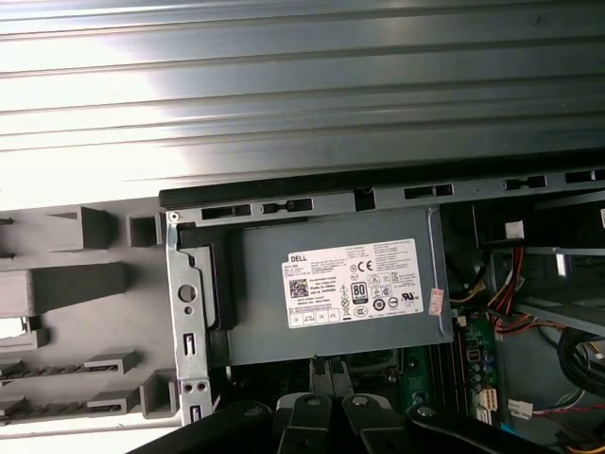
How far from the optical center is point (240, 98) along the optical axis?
37.6cm

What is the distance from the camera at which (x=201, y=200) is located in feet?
0.67

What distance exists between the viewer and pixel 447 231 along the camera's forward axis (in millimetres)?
366

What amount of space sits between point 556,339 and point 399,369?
0.533ft

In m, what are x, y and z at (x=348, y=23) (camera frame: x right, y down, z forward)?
(0.049, -0.215, 0.378)

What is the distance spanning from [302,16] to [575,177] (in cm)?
29.8

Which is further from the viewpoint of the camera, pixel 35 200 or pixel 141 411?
pixel 35 200

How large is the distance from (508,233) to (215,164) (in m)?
0.27

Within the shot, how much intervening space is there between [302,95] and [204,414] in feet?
0.99

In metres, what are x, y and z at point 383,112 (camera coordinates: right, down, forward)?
(0.083, -0.123, 0.375)

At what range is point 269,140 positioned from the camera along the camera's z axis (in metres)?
0.37

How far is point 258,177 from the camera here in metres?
0.37

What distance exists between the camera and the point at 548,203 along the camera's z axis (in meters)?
0.28

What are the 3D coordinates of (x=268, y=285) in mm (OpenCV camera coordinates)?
(-18, 29, 213)

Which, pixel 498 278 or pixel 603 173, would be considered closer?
pixel 603 173

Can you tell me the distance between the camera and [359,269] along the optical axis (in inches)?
8.43

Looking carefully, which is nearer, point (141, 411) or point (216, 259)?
point (216, 259)

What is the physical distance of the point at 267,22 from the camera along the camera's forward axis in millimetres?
379

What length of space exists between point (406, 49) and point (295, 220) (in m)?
0.27

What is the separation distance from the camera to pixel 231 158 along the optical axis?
37.4 cm

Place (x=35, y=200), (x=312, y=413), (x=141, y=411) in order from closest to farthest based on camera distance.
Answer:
(x=312, y=413) → (x=141, y=411) → (x=35, y=200)

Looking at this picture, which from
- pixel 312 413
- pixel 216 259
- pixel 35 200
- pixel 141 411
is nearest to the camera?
pixel 312 413

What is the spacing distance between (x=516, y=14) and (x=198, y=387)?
0.45m
